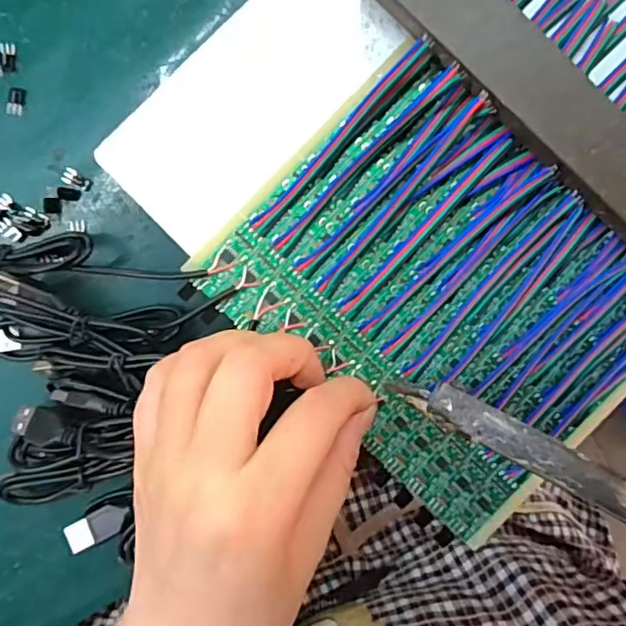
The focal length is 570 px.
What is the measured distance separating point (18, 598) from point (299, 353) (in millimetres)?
195

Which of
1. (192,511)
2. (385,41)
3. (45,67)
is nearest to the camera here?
(192,511)

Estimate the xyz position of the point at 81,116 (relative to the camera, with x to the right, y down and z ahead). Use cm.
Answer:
(-10.4, -9.0, 25.7)

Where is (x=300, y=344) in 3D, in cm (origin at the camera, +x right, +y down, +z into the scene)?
(-0.4, 1.0, 20.5)

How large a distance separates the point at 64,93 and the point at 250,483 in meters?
0.19

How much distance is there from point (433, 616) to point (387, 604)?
0.077ft

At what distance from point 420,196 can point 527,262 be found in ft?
0.17

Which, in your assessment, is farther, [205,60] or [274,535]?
[205,60]

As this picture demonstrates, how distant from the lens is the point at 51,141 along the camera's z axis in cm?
25.9

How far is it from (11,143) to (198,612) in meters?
0.21

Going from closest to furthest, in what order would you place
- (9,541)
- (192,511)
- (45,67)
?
1. (192,511)
2. (45,67)
3. (9,541)

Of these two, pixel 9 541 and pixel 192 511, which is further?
pixel 9 541

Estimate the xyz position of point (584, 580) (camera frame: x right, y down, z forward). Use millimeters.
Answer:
(124, 120, 264)

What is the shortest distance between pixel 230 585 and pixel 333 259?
0.12 metres

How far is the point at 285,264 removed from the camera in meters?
0.23

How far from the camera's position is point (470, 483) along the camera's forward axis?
238 millimetres

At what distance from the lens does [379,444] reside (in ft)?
0.78

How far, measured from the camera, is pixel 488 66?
7.61 inches

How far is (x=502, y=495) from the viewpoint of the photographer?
0.24m

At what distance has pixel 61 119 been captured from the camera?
25.8 centimetres

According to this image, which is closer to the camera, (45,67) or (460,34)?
(460,34)

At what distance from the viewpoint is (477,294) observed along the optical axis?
0.23 m

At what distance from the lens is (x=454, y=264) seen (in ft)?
0.73
